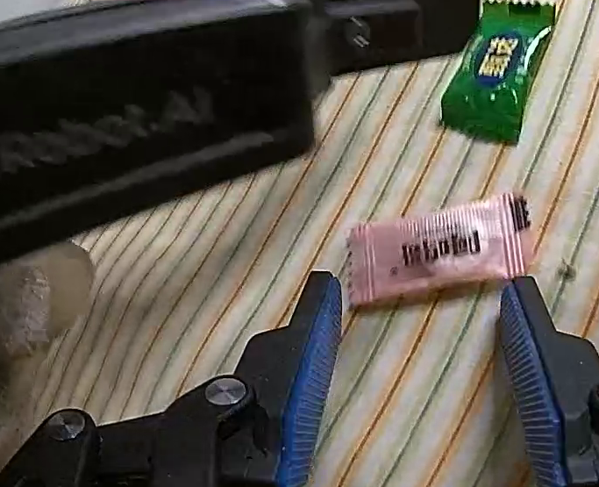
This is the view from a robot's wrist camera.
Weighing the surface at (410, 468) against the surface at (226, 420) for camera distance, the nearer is the surface at (226, 420).
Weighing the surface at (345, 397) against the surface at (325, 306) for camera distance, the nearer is the surface at (325, 306).
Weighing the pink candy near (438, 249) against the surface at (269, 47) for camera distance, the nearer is the surface at (269, 47).
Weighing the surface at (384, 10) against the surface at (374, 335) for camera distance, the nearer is the surface at (384, 10).
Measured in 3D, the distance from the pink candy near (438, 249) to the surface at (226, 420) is 7 cm.
